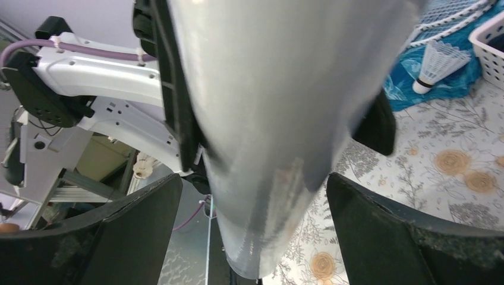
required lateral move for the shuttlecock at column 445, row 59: Right
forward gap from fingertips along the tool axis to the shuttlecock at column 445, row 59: 25.0 centimeters
